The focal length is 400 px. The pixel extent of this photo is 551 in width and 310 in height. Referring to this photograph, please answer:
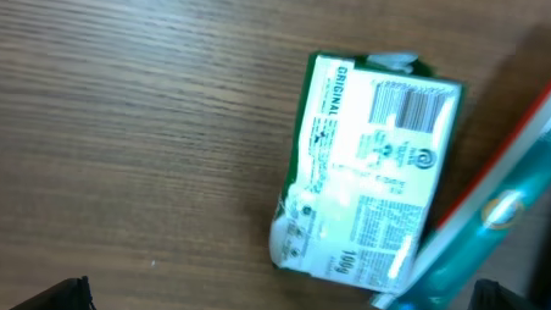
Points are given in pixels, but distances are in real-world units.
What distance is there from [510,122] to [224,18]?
0.128 meters

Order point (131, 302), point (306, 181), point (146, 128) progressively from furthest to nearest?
1. point (131, 302)
2. point (146, 128)
3. point (306, 181)

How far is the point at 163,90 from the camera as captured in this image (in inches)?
6.85

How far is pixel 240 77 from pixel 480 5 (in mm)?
101

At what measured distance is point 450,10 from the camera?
0.157m

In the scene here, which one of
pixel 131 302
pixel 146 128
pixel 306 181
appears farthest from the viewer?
pixel 131 302

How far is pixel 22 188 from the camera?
0.191 metres

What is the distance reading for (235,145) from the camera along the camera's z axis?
0.582 feet

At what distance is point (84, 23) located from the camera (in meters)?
0.170

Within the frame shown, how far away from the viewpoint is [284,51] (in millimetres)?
166

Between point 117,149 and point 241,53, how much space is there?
7.2 cm

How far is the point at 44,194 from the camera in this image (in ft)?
0.626

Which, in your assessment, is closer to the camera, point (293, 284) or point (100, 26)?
point (100, 26)

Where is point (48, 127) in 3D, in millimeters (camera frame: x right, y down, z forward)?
(-104, -13, 183)

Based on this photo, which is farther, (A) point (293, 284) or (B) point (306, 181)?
(A) point (293, 284)

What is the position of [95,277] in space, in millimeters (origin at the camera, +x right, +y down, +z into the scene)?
(-91, 62, 200)

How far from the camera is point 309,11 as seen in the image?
6.35 inches

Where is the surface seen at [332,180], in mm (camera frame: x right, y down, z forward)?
(22, 9, 150)

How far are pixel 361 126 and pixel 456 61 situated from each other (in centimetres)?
5.4

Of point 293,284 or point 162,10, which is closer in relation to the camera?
point 162,10

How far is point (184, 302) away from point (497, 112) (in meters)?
0.171

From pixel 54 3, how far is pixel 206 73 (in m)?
0.071

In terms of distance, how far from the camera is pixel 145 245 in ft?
0.633
